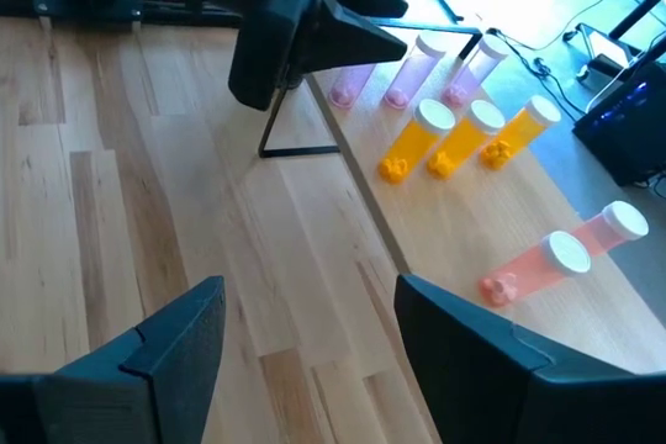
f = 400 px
Query: Is the white round cap near [625, 221] lost if only the left half of the frame is kept?
Result: Yes
Query: Suppose the picture is rotated 270 degrees clockwise. Is the white round cap near [625, 221] then in the bottom or top half?
Result: Top
Query: Would a gripper starting at the right edge of the image have more or less risk of hitting the pink bottle near [558, 259] than one at the left edge?
Result: More
